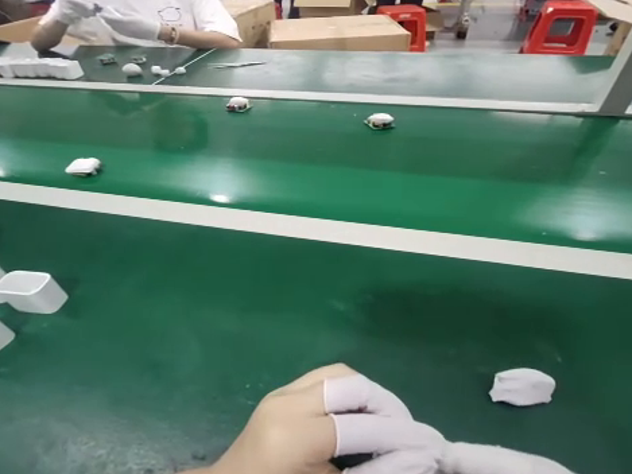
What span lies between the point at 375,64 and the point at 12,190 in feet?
2.512

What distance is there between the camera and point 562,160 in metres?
0.614

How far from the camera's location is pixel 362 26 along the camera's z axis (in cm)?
138.3

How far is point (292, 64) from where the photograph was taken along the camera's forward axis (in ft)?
3.022

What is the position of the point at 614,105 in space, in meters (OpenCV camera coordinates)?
(0.493, -0.288, 0.683)

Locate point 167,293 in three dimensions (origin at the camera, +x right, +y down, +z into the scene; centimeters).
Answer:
(-14.1, 6.6, 42.3)

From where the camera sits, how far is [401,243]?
1.518 ft

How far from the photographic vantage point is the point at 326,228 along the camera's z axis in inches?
18.98

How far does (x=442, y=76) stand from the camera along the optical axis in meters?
0.836

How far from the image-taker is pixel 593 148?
0.628 metres

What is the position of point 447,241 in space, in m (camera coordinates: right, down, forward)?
(0.138, 0.002, 0.466)

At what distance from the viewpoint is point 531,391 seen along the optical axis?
1.114 feet

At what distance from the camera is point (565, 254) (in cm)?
45.7
